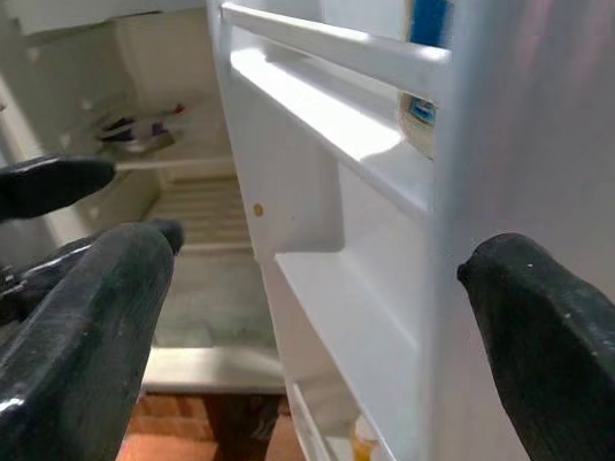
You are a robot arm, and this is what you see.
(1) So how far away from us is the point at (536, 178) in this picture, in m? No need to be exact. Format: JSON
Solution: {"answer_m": 0.11}
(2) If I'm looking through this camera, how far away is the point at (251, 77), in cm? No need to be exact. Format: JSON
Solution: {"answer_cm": 34}
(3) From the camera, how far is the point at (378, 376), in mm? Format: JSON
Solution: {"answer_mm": 340}
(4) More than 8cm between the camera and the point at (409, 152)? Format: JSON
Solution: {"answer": true}
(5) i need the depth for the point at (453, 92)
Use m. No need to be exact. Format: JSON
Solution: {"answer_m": 0.11}
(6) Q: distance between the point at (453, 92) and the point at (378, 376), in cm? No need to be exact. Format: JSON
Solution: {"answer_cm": 27}
